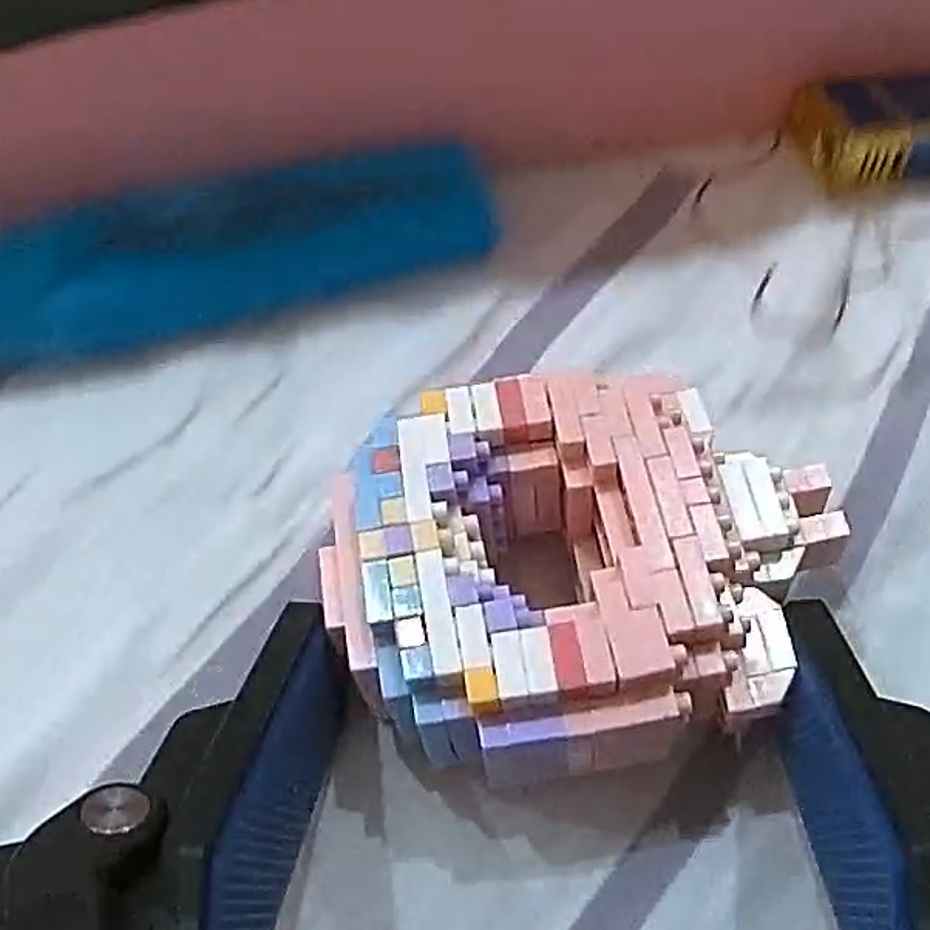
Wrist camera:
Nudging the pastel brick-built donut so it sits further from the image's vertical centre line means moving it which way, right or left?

right

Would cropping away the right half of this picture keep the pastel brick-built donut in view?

no

